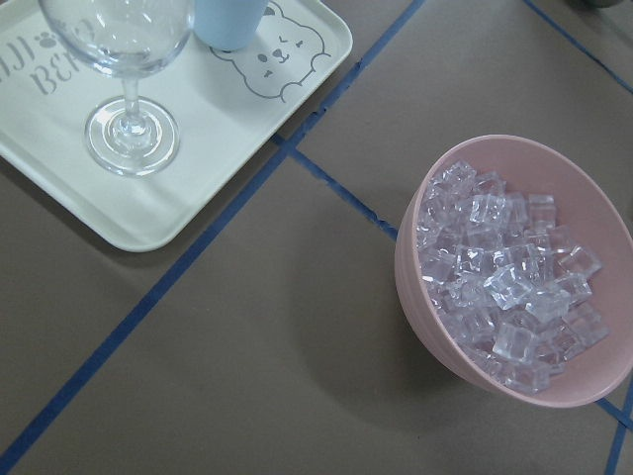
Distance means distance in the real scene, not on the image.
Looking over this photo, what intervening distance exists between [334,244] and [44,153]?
23.3 centimetres

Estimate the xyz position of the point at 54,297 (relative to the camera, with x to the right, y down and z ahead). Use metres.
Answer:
(-0.178, 0.039, 0.312)

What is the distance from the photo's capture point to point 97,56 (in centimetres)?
23.3

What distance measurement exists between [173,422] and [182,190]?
17.0 centimetres

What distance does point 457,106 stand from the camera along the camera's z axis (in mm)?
484

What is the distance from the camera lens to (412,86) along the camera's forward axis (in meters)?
0.47

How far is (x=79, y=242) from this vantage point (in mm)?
328

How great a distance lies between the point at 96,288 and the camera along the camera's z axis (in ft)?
1.06

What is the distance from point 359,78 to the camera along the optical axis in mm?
456

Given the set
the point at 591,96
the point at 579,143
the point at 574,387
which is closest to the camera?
the point at 574,387

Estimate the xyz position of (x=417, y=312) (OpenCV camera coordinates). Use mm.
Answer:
(68, 49, 312)

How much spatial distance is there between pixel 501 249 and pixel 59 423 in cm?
33.5

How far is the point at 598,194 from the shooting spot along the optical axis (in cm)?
37.3

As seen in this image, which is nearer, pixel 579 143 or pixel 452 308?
pixel 452 308

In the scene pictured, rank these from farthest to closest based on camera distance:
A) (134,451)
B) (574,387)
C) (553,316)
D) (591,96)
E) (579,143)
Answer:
1. (591,96)
2. (579,143)
3. (553,316)
4. (574,387)
5. (134,451)

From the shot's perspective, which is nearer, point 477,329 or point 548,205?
point 477,329

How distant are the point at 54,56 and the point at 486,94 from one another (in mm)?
418

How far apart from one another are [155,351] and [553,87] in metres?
0.52

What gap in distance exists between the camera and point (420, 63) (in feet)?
1.60

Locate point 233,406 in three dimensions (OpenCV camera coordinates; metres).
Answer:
(-0.059, 0.117, 0.324)

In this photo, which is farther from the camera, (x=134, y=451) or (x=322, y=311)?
(x=322, y=311)

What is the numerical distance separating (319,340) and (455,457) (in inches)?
5.55

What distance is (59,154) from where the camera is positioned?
13.52 inches
